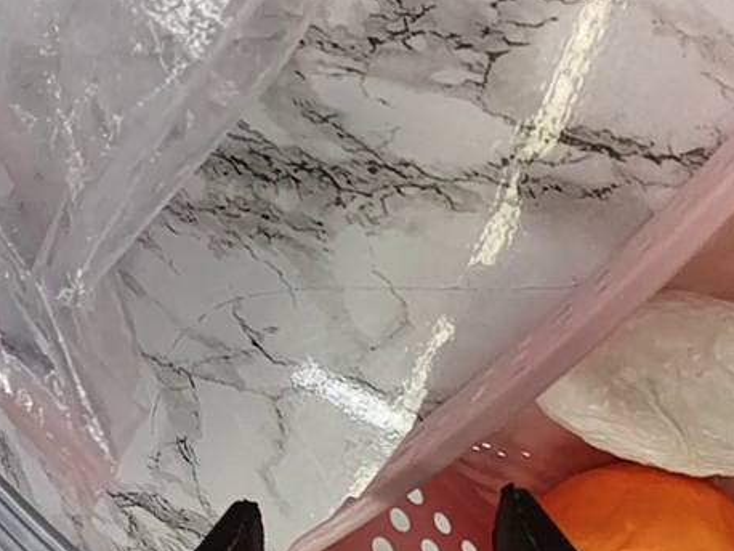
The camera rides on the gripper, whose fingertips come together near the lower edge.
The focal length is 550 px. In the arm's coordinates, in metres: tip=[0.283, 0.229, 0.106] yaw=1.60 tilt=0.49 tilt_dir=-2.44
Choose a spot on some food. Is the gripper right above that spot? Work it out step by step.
Food: at (705, 386)
Going straight down, the gripper lands at: (458, 374)
Error right in the image ≈ 0.070 m
Error up in the image ≈ 0.015 m (as if seen from straight overhead; perspective puts the point's pixel below the landing spot)
Image right, in the arm's axes = (cos(yaw), sin(yaw)) = (cos(1.60), sin(1.60)) = (-0.029, 1.000)
Image up, in the arm's axes = (-sin(yaw), cos(yaw)) = (-1.000, -0.029)
Move = error right × image right + error up × image up = 0.070 × (-0.029, 1.000) + 0.015 × (-1.000, -0.029) = (-0.017, 0.070) m
Target = tip + move = (0.283, 0.229) + (-0.017, 0.070) = (0.266, 0.299) m
Distance to move = √((-0.017)² + 0.070²) = 0.072 m
Lined up (within 0.02 m)? 0.072 ≥ 0.02, so no
